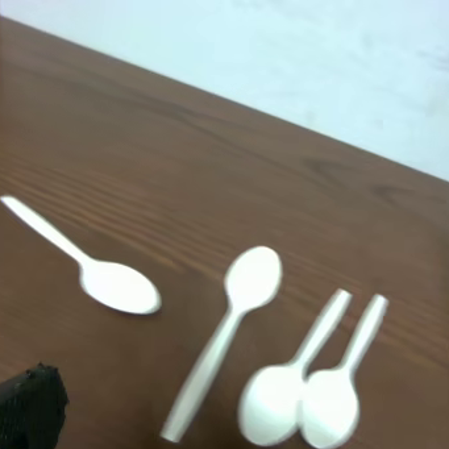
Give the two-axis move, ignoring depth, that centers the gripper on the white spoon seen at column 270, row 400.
0.3 inches to the right and 5.0 inches down

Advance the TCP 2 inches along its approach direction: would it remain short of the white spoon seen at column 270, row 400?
yes

